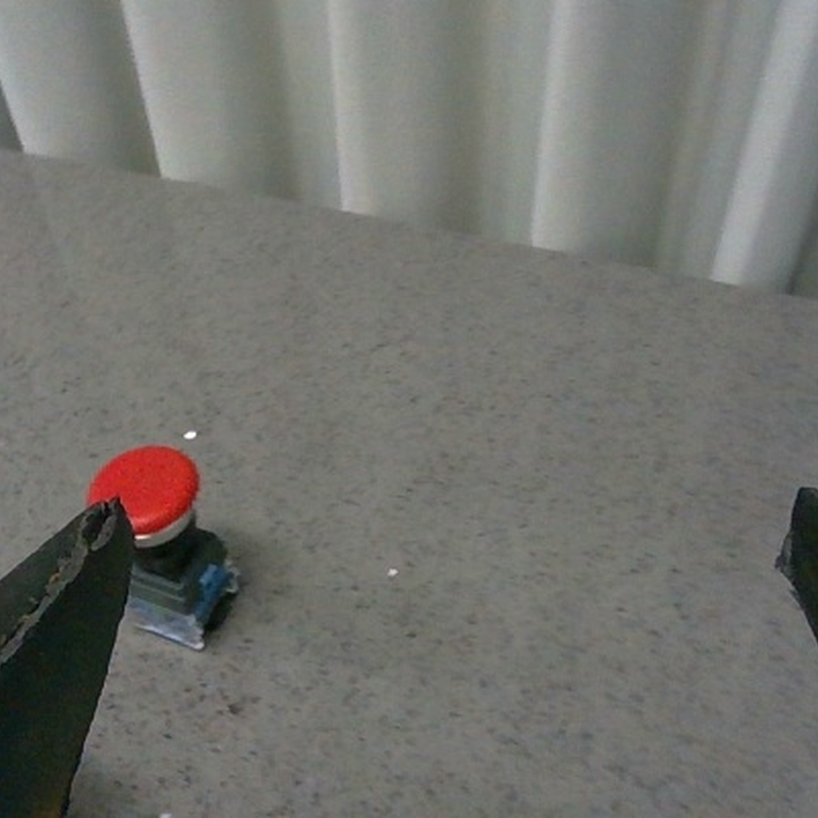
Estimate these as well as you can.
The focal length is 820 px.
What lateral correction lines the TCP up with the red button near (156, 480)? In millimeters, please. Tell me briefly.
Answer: Measured left/right from the fingertips, the red button near (156, 480) sits 81 mm left.
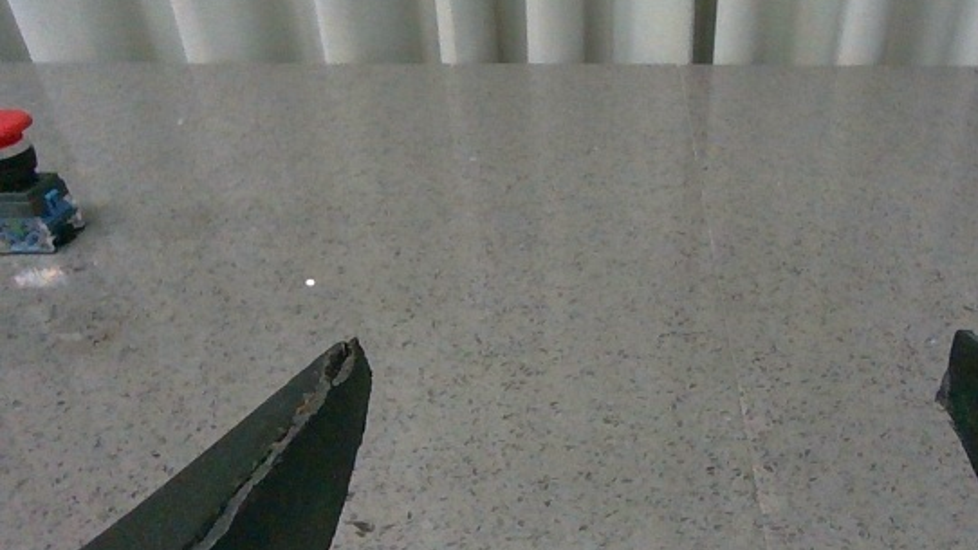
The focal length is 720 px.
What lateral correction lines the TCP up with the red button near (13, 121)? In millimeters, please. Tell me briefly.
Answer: Measured left/right from the fingertips, the red button near (13, 121) sits 311 mm left.
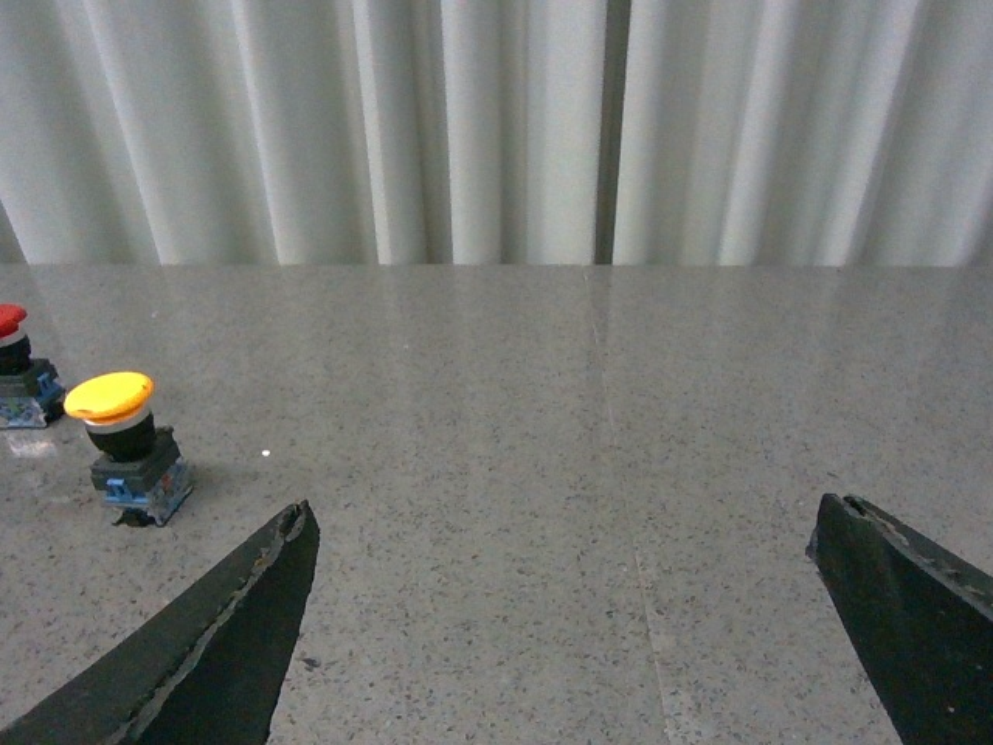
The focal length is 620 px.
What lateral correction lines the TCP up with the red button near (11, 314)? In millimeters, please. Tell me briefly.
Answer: Measured left/right from the fingertips, the red button near (11, 314) sits 311 mm left.
